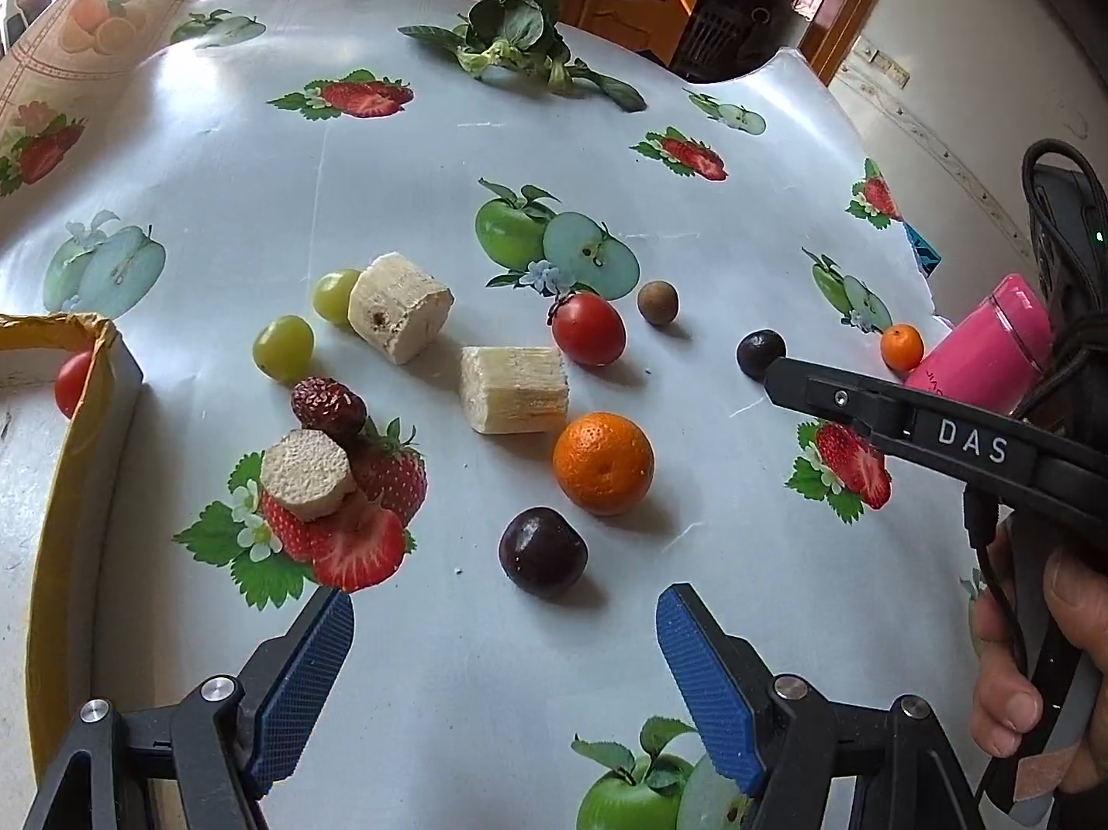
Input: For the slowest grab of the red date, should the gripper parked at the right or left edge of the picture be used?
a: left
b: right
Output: b
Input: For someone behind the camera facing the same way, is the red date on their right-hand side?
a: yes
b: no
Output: b
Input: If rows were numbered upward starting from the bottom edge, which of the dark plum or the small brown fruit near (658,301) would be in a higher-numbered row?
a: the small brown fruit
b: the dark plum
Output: a
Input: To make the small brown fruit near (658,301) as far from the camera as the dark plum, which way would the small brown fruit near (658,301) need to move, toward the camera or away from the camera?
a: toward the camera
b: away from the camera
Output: a
